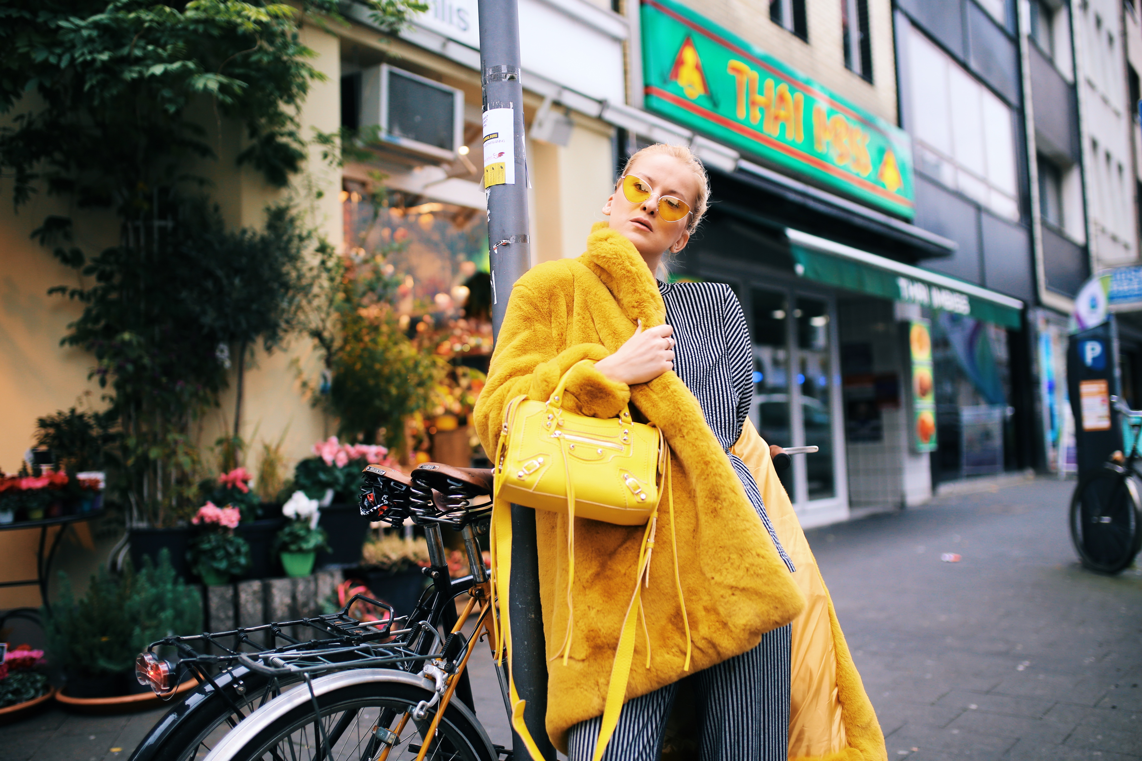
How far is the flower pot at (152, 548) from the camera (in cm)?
371.5
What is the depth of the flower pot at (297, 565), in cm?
392.6
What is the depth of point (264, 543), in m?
3.91
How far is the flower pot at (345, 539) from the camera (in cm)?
413.7
